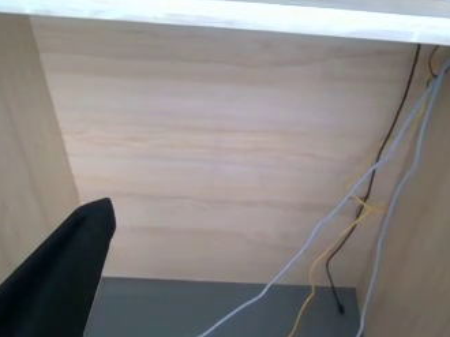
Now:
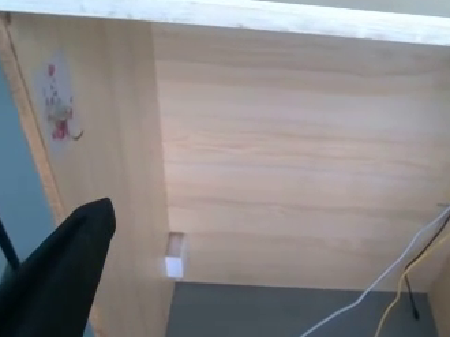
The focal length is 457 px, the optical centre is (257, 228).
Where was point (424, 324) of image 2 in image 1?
[349, 318]
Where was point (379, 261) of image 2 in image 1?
[302, 255]
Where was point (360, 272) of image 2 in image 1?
[285, 266]
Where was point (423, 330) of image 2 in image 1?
[346, 325]
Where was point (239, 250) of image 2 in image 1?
[160, 243]
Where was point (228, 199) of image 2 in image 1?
[139, 192]
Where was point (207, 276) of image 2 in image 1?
[135, 269]
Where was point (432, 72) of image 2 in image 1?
[315, 63]
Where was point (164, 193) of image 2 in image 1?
[72, 185]
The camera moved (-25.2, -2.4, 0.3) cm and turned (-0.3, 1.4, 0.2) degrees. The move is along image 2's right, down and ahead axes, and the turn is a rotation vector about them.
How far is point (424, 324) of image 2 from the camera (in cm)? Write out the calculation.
Same point in image 1: (349, 318)
Lens distortion: small
With the camera's turn undone = (349, 318) rotated by (0.3, -1.4, -0.2) degrees = (338, 315)
Parallax in x = 338 - 424 = -86 px
Pixels from centre = 338 - 257 = 81 px
Depth = (focal length · move right - pixels from centre · move ahead) / parallax = (457 · (-25.2) - 81 · 0.3) / (-86) = (-11516.4 - 24.3) / (-86) = -11540.7 / (-86) = 134.2 cm
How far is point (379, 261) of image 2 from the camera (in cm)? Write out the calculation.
Same point in image 1: (302, 255)
Lens distortion: small
With the camera's turn undone = (302, 255) rotated by (0.3, -1.4, -0.2) degrees = (291, 252)
Parallax in x = 291 - 379 = -88 px
Pixels from centre = 291 - 257 = 34 px
Depth = (focal length · move right - pixels from centre · move ahead) / parallax = (457 · (-25.2) - 34 · 0.3) / (-88) = (-11516.4 - 10.2) / (-88) = -11526.6 / (-88) = 131.0 cm
